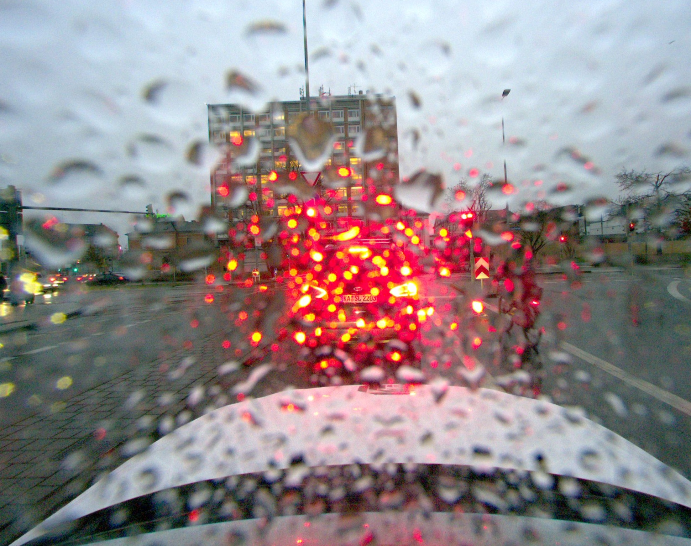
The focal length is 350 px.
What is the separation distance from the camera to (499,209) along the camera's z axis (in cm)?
1160

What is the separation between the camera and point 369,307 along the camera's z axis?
15.9 ft

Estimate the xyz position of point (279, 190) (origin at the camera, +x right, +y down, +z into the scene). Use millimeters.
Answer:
(-2335, -2954, 12697)

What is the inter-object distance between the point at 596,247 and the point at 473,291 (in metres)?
51.5

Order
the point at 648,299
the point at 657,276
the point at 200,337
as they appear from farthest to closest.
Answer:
the point at 657,276, the point at 648,299, the point at 200,337

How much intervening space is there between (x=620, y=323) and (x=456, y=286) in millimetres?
5889

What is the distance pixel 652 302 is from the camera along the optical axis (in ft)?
29.5

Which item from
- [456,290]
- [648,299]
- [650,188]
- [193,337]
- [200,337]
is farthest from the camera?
[650,188]

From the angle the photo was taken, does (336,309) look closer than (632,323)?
Yes

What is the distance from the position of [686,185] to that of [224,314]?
54.5 meters

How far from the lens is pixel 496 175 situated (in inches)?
561

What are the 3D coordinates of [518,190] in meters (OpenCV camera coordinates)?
(6.02, -2.79, 11.24)

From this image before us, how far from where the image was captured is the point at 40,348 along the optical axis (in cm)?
732

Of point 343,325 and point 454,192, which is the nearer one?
point 343,325

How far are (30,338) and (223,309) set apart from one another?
20.5 m

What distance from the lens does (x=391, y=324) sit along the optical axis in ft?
15.8

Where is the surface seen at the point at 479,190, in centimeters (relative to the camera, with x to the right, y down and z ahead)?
(598, -360, 1458)

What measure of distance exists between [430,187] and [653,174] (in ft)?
152

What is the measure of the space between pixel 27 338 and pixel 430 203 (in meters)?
13.7

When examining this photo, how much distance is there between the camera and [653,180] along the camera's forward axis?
135 ft

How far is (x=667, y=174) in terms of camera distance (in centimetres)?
4085

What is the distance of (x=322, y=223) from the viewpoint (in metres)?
13.1

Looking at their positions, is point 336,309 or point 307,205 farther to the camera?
point 307,205
